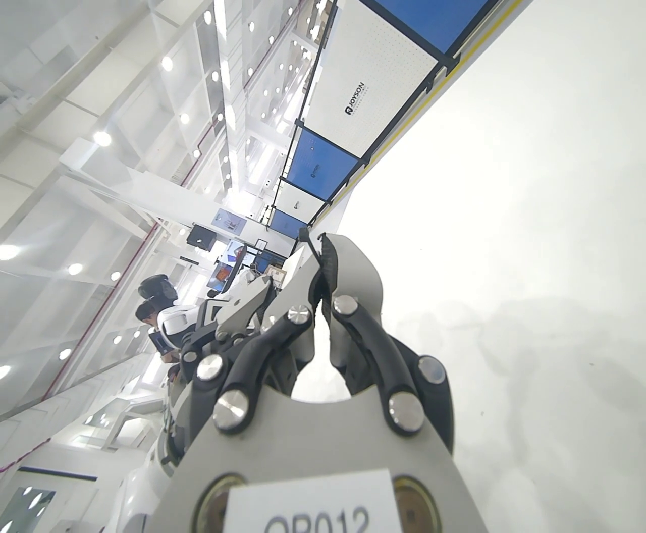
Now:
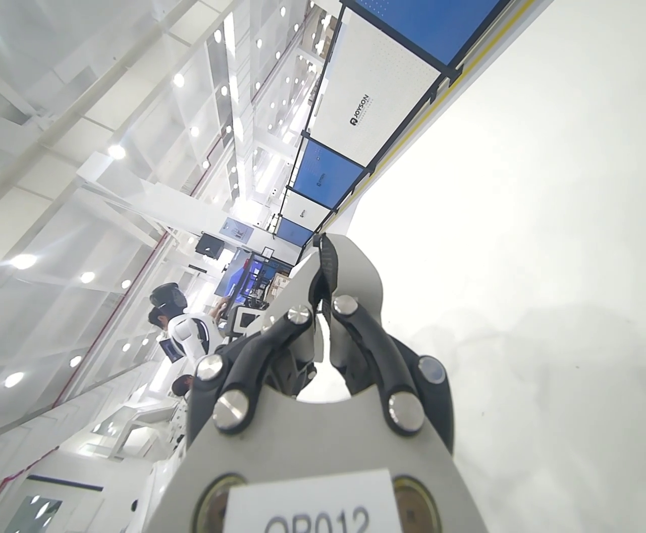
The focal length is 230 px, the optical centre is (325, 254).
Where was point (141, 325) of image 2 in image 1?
[132, 318]
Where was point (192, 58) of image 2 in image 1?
[181, 40]
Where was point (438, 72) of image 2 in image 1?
[435, 61]
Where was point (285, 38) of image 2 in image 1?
[279, 21]
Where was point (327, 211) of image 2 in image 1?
[321, 203]
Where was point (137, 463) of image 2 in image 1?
[131, 453]
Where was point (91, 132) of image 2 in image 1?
[74, 117]
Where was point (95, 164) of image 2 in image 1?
[79, 151]
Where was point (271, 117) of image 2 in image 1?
[264, 106]
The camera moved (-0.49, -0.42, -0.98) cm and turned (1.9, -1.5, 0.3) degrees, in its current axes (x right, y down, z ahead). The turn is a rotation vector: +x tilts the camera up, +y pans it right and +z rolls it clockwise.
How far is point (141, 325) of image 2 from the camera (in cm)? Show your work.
In image 1: (132, 318)
Lens distortion: too large to triangulate
Depth ~ 572.0 cm
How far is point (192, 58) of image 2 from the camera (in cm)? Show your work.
In image 1: (181, 40)
Lens distortion: small
With the camera's turn undone = (181, 40) rotated by (-1.9, 1.5, -0.3) degrees = (192, 58)
Shift in x = 192 - 192 = 0 px, too small to triangulate
Depth ~ 439.8 cm
